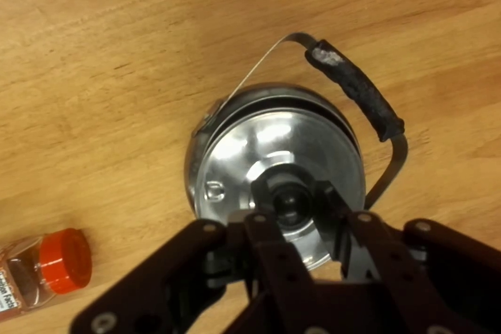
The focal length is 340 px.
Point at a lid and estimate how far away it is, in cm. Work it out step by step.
Location: (65, 254)
Opposite edges: (56, 232), (75, 290)
Size in the image = sqrt((75 - 56)^2 + (290 - 232)^2) = 61 px
Real size: about 4.3 cm
Distance from the camera = focal length * real size / size in the image = 340 * 4.3 / 61 = 24.0 cm
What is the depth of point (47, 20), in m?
0.238
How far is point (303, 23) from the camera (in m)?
0.255
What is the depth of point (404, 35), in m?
0.264
